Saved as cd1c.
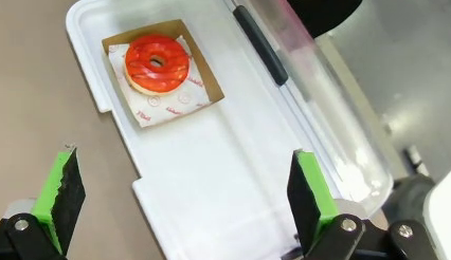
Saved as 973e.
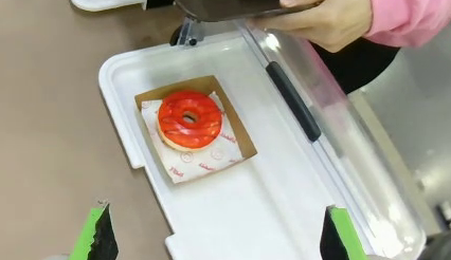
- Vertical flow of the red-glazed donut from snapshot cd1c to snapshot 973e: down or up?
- Down.
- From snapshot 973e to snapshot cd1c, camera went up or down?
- Down.
